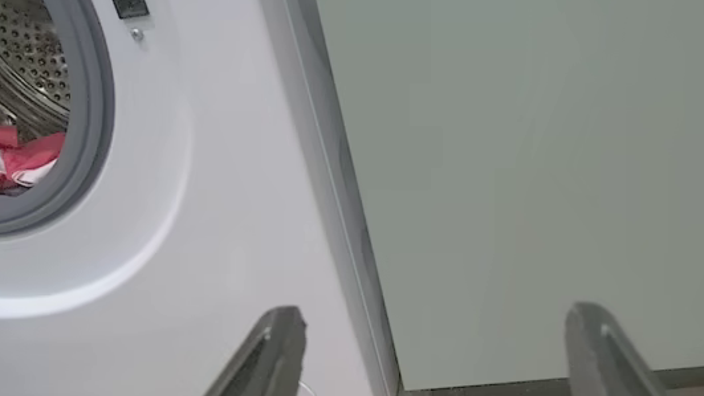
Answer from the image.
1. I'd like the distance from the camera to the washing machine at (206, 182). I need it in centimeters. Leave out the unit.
55.7
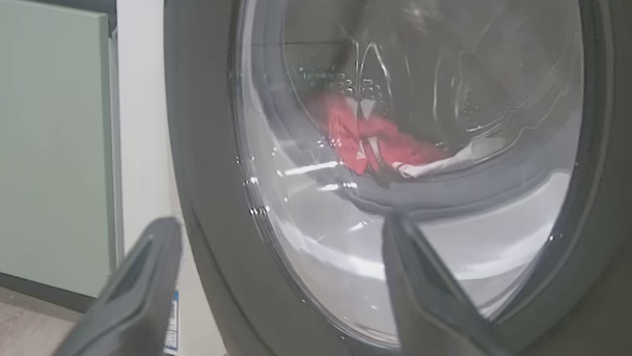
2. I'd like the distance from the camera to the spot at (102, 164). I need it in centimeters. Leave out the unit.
59.3
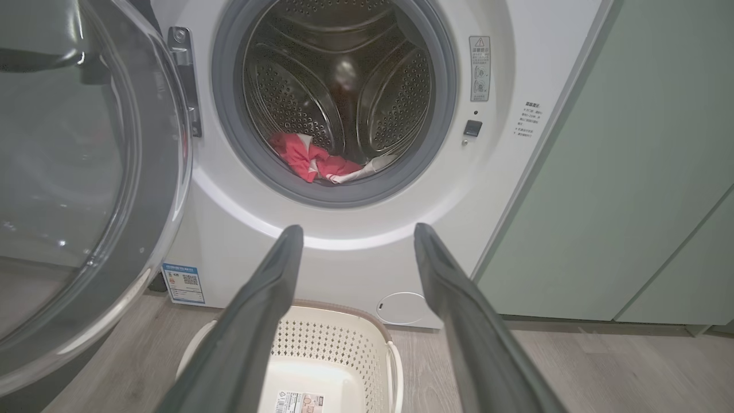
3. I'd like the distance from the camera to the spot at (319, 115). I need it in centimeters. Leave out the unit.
51.6
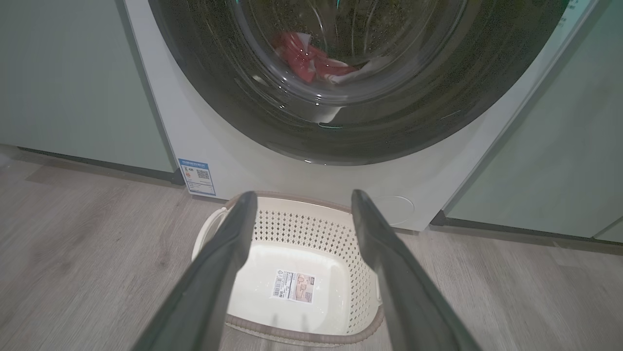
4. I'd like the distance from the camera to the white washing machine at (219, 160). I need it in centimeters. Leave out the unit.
52.9
